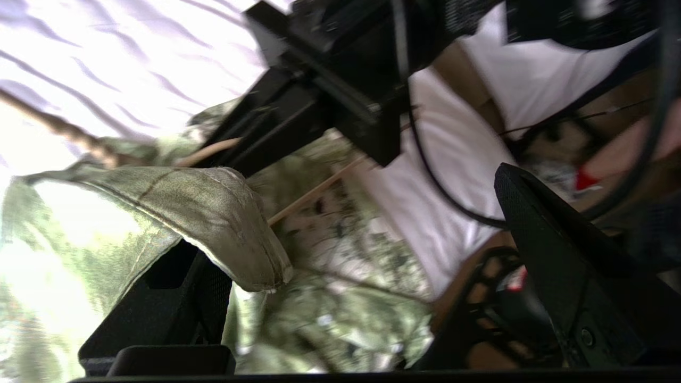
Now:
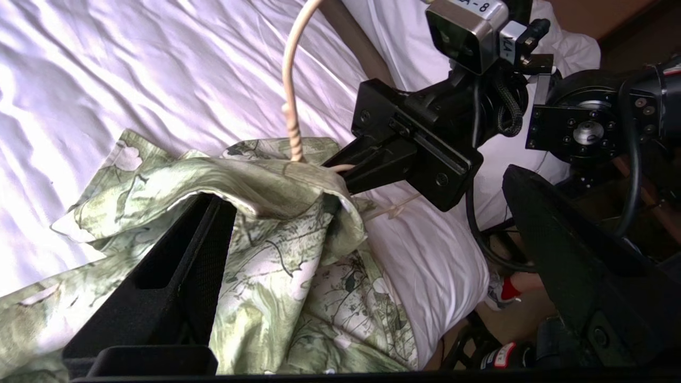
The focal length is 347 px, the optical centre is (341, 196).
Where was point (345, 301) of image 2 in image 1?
[335, 249]
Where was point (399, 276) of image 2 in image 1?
[399, 211]
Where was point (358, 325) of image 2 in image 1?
[352, 269]
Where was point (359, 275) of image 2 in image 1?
[350, 220]
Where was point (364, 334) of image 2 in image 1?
[360, 276]
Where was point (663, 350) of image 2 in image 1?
on the gripper
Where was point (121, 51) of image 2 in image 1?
[68, 47]
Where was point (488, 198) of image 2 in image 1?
[543, 82]
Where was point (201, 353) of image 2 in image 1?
on the gripper
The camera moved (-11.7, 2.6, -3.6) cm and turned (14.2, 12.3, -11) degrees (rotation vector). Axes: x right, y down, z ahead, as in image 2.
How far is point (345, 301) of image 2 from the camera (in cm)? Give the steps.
Match in image 1: (335, 249)
Lens distortion: small
Corrected for the turn = (335, 249) rotated by (-14.2, -12.3, 11) degrees = (236, 335)
Disparity in x = 236 - 345 = -109 px
Pixels from centre = 236 - 341 = -105 px
Depth = (focal length · move right - pixels from centre · move ahead) / disparity = (347 · (-11.7) - (-105) · (-3.6)) / (-109) = (-4059.9 - 378) / (-109) = -4437.9 / (-109) = 40.7 cm
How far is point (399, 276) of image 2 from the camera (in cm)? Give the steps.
Match in image 1: (399, 211)
Lens distortion: small
Corrected for the turn = (399, 211) rotated by (-14.2, -12.3, 11) degrees = (312, 303)
Disparity in x = 312 - 399 = -87 px
Pixels from centre = 312 - 341 = -29 px
Depth = (focal length · move right - pixels from centre · move ahead) / disparity = (347 · (-11.7) - (-29) · (-3.6)) / (-87) = (-4059.9 - 104.4) / (-87) = -4164.3 / (-87) = 47.9 cm
